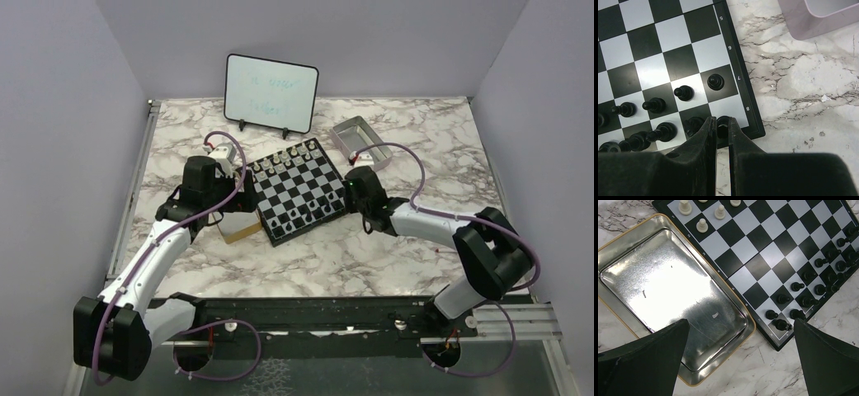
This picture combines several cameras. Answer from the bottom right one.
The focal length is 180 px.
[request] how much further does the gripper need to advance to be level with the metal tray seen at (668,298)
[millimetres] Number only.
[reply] 83
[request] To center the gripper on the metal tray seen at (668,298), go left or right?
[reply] left
